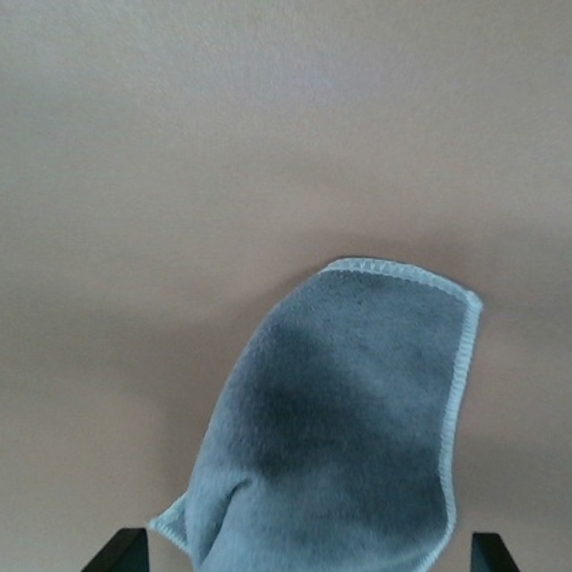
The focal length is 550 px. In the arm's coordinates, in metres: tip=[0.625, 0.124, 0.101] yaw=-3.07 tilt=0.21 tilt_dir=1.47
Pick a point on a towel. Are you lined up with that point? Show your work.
Towel: at (341, 454)
Where the gripper would land: (331, 415)
Gap right in the image ≈ 0.004 m
Gap up in the image ≈ -0.018 m
Image right, in the arm's axes = (cos(yaw), sin(yaw)) = (cos(-3.07), sin(-3.07)) = (-0.997, -0.072)
Image up, in the arm's axes = (-sin(yaw), cos(yaw)) = (0.072, -0.997)
Move = gap right × image right + gap up × image up = 0.004 × (-0.997, -0.072) + (-0.018) × (0.072, -0.997) = (-0.005, 0.018) m
Target = tip + move = (0.625, 0.124) + (-0.005, 0.018) = (0.620, 0.142) m
Distance to move = √((-0.005)² + 0.018²) = 0.019 m
Lined up (within 0.02 m)? 0.019 < 0.02, so yes
